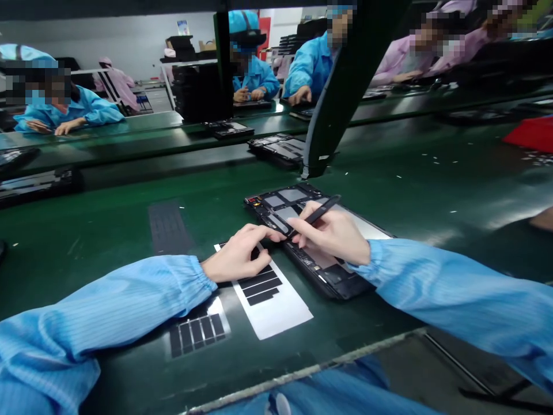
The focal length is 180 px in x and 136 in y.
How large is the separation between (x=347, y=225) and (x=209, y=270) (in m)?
0.183

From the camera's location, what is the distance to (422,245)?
251mm

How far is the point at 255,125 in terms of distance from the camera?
41.82 inches

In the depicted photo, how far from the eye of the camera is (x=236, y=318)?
8.32 inches

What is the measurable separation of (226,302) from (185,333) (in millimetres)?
62

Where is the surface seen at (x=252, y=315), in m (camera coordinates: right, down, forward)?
(-0.030, 0.174, 0.218)

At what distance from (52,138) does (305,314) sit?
4.413ft

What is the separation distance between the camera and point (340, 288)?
0.241 m

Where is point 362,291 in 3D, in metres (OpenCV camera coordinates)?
(0.095, 0.130, 0.244)

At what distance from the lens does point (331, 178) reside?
48.0cm

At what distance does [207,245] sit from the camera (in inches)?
11.03

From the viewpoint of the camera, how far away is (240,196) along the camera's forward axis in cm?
39.4

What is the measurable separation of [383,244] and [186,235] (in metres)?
0.281

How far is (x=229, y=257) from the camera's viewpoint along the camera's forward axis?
22.2 cm

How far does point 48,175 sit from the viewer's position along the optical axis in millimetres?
349

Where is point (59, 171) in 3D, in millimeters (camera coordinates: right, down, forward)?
(-622, -144, 375)

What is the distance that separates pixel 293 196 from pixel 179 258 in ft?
0.838

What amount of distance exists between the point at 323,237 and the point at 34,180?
0.710 m
